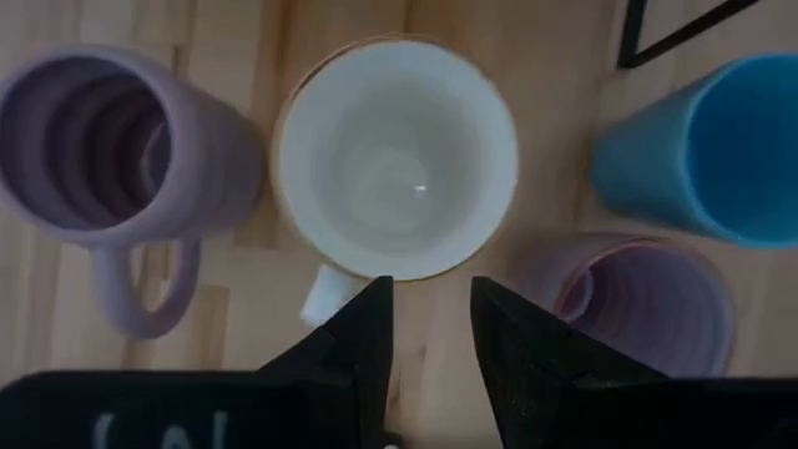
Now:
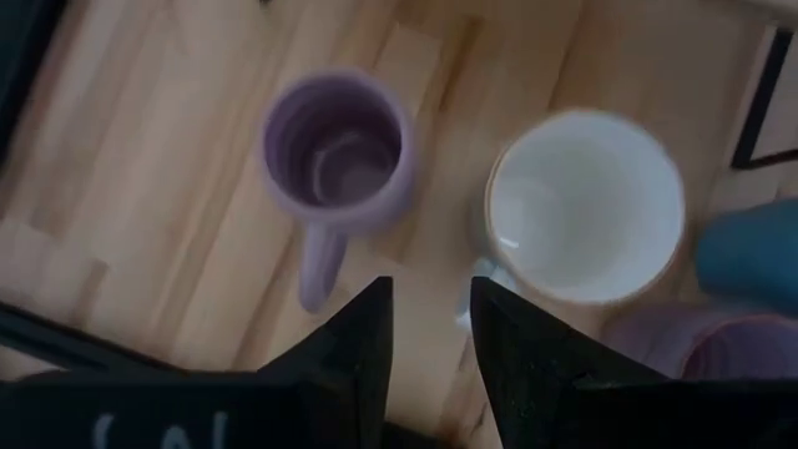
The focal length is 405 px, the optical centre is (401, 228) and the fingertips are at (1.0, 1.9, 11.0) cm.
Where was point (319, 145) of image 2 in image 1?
[136, 150]
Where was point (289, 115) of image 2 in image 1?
[45, 120]
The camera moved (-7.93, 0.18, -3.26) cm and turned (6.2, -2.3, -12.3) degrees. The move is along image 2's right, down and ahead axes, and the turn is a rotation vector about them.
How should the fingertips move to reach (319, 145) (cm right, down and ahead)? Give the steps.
In image 1: (136, 150)
Lens distortion: small
Corrected for the turn = (136, 150) rotated by (-6.2, 2.3, 12.3) degrees = (181, 145)
Parallax in x = 181 − 319 = -138 px
Pixels from centre = 181 − 401 = -220 px
Depth = (focal length × move right − pixels from centre × move ahead) ÷ parallax = (405 × (-7.93) − (-220) × (-3.26)) ÷ (-138) = (-3211.65 − 717.2) ÷ (-138) = -3928.85 ÷ (-138) = 28.5 cm
Right of the camera = (x − centre x) × depth ÷ focal length = (319 − 401) × 28.5 ÷ 405 = -5.8 cm
Down from the camera = (y − centre y) × depth ÷ focal length = (145 − 228) × 28.5 ÷ 405 = -5.8 cm
From the fingertips = (right, down, depth) − fingertips = (-5.8, -5.8, 28.5) − (1.0, 1.9, 11.0) = (-6.8, -7.7, 17.5) cm
Between the fingers? no
